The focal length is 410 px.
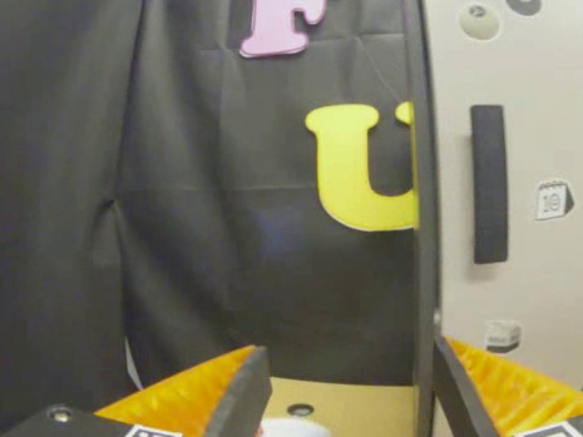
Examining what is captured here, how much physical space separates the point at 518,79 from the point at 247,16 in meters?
0.910

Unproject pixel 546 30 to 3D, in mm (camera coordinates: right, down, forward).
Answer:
(258, -209, 304)

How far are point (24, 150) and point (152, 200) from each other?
38.1cm

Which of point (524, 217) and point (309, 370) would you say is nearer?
point (524, 217)

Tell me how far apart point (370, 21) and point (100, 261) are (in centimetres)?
102.1

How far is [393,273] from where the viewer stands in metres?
0.897

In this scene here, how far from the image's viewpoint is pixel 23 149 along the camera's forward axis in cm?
78.3

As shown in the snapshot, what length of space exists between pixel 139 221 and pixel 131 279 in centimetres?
19.4

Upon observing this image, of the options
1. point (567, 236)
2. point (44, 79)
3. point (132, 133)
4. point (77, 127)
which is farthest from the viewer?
point (132, 133)

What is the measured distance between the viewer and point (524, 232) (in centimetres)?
33.1

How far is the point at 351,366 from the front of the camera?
95.8 cm

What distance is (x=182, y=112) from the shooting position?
3.393 ft

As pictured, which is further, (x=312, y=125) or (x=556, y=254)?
(x=312, y=125)

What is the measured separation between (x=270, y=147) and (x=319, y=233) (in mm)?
268

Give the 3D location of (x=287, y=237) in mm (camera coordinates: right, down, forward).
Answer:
(-10, 53, 969)

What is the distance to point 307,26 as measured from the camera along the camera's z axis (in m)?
0.954

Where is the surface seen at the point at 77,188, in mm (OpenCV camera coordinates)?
(-560, -61, 939)

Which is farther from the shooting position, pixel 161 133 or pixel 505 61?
pixel 161 133

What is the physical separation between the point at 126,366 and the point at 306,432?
67.0 centimetres

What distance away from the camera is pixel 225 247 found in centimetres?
101.6

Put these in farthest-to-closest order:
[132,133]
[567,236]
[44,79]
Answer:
1. [132,133]
2. [44,79]
3. [567,236]

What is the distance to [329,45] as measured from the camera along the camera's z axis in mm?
936

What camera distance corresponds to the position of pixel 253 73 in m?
0.989
